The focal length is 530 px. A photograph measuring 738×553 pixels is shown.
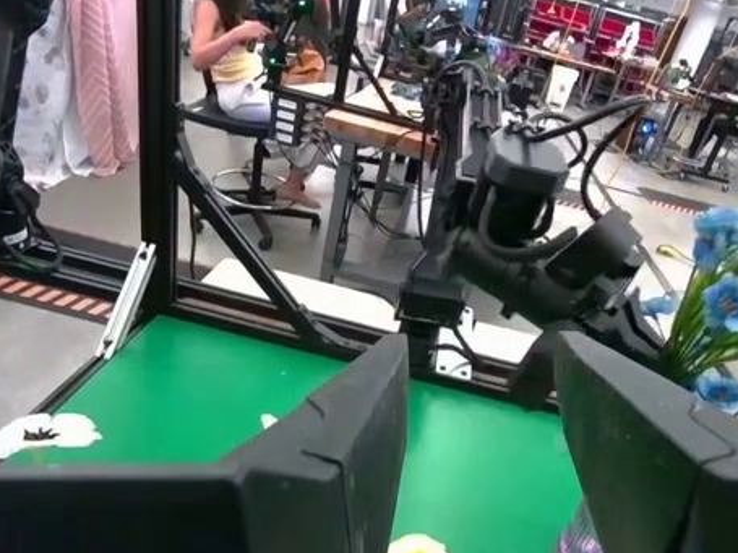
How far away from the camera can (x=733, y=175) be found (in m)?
4.904

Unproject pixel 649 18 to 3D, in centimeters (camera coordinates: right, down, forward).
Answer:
(260.7, -239.9, 458.9)

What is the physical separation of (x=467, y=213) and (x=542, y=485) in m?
0.375

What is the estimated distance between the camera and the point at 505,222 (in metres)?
0.397

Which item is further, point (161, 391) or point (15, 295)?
point (15, 295)

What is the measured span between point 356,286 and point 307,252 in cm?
52.4

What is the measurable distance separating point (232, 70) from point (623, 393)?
2300mm

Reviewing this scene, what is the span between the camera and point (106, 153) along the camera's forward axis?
301.7cm

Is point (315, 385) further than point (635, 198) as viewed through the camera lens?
No

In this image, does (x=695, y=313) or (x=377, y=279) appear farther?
(x=377, y=279)

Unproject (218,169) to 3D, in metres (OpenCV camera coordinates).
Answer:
(-0.801, -0.576, 2.925)

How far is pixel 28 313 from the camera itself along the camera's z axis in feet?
2.403

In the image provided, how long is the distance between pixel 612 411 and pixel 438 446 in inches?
23.55

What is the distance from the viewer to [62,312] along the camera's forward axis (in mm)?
738

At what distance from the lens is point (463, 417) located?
27.21 inches

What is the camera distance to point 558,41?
186.81 inches

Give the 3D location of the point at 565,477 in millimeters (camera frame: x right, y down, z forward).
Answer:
(243, 249, 625)

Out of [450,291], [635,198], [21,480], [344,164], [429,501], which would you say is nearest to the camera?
[21,480]

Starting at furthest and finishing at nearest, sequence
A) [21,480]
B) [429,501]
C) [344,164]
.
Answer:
1. [344,164]
2. [429,501]
3. [21,480]

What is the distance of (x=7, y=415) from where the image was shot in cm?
58.4

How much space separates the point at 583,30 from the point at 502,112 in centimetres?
501.3

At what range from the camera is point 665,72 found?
15.343 feet

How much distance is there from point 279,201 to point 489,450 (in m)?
2.329
